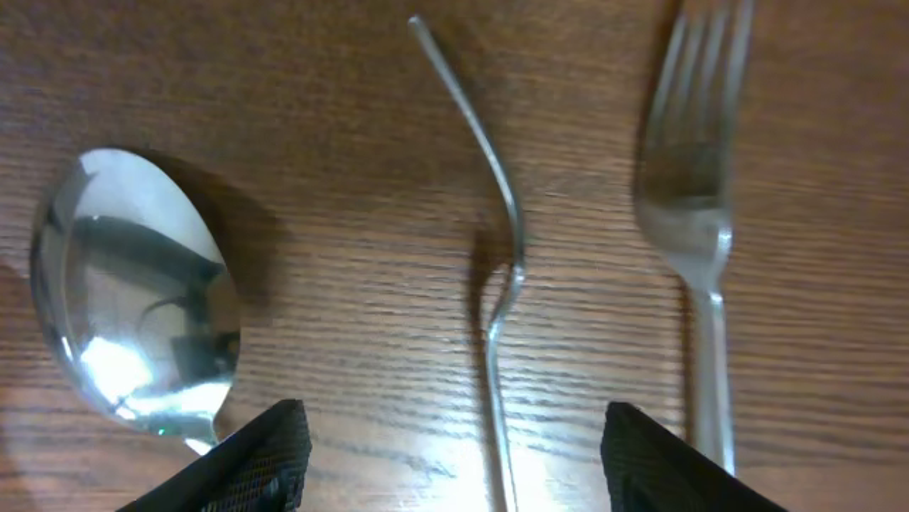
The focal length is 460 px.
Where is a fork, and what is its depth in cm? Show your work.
Location: (683, 212)
Opposite edges: (642, 233), (730, 237)
Apparent size = √((730 − 642)² + (237 − 233)²) = 88 px
Actual size ≈ 2.2 cm
Depth = focal length × actual size / apparent size = 460 × 2.2 / 88 = 11.5 cm
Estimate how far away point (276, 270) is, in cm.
11.6
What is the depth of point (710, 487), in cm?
6.0
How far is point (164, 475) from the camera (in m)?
0.123
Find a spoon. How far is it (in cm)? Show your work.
Location: (137, 305)
Opposite edges: (54, 355), (222, 259)
Apparent size = √((222 − 54)² + (355 − 259)²) = 193 px
Actual size ≈ 4.5 cm
Depth = focal length × actual size / apparent size = 460 × 4.5 / 193 = 10.7 cm
